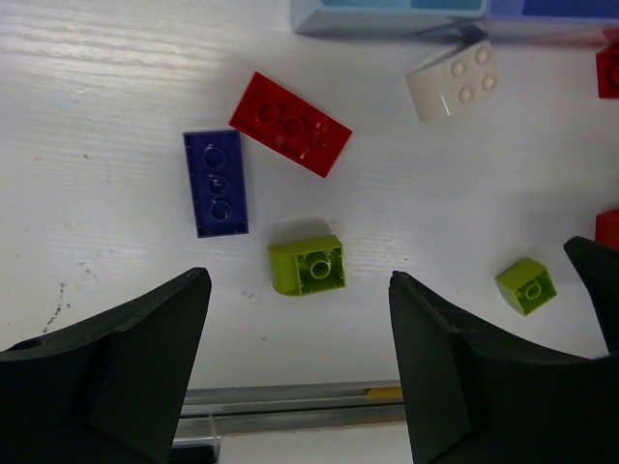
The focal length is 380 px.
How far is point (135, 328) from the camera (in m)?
0.091
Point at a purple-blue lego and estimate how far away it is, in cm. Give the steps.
Position in the image: (214, 152)
Edges: (211, 131), (221, 235)
Size in the image = sqrt((221 - 211)^2 + (235 - 131)^2) = 104 px
True size: about 6.3 cm
Depth = focal length * true size / size in the image = 380 * 6.3 / 104 = 23.0 cm
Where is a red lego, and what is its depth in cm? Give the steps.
Position in the image: (272, 115)
Edges: (242, 97), (339, 153)
Size in the image = sqrt((339 - 242)^2 + (153 - 97)^2) = 112 px
True size: about 6.2 cm
Depth = focal length * true size / size in the image = 380 * 6.2 / 112 = 21.0 cm
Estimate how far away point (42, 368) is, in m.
0.061
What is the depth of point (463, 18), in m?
0.163
